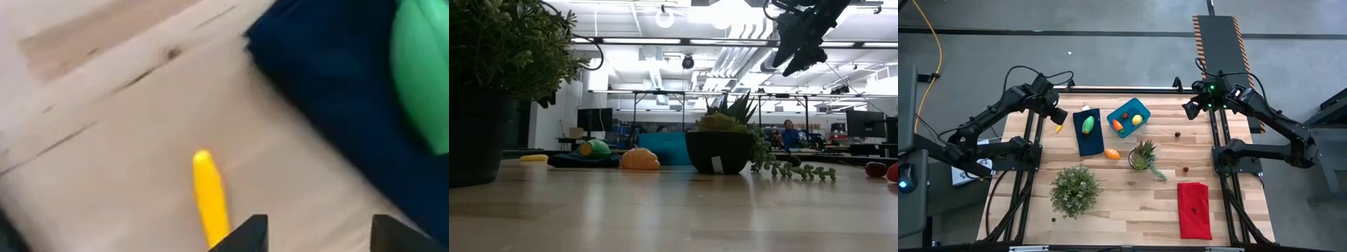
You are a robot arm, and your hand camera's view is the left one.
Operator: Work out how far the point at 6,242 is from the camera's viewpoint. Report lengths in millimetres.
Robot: 214
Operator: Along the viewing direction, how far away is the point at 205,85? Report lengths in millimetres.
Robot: 234
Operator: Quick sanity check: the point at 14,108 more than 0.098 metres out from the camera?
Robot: yes
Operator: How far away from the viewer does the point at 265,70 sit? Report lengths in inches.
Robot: 9.1
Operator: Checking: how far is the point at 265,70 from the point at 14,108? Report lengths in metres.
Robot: 0.132
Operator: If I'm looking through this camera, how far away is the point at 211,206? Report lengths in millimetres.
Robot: 225
